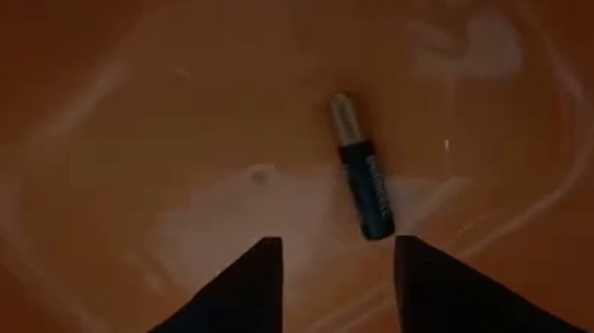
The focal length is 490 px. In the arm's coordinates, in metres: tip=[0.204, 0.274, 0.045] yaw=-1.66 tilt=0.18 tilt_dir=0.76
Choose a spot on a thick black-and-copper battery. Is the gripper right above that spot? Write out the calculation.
Thick black-and-copper battery: pixel (357, 152)
Going straight down, the gripper lands at: (341, 205)
Gap right in the image ~ 0.004 m
Gap up in the image ~ 0.017 m
Image right, in the arm's axes = (cos(yaw), sin(yaw)) = (cos(-1.66), sin(-1.66)) = (-0.089, -0.996)
Image up, in the arm's axes = (-sin(yaw), cos(yaw)) = (0.996, -0.089)
Move = gap right * image right + gap up * image up = 0.004 * (-0.089, -0.996) + 0.017 * (0.996, -0.089) = (0.017, -0.005) m
New position = tip + move = (0.204, 0.274) + (0.017, -0.005) = (0.221, 0.269) m
Distance to move = sqrt(0.017**2 + (-0.005)**2) = 0.018 m
Lined up (within 0.02 m)? 0.018 < 0.02, so yes
